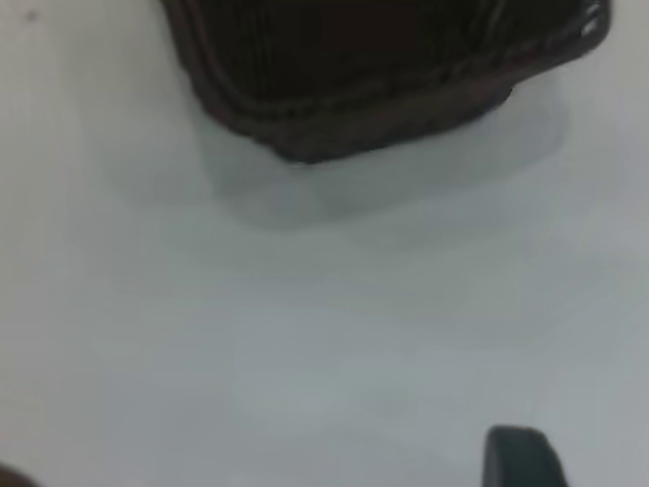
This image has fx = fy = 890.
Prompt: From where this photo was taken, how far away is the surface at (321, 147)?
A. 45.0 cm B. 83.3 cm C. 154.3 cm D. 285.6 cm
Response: A. 45.0 cm

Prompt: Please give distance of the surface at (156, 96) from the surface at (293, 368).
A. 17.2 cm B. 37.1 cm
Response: A. 17.2 cm

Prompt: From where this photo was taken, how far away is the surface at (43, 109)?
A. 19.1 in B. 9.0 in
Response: A. 19.1 in

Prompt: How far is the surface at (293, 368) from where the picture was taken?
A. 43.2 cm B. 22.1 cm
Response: A. 43.2 cm

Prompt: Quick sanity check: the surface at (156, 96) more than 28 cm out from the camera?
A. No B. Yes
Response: B. Yes

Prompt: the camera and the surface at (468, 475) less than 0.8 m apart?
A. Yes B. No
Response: A. Yes

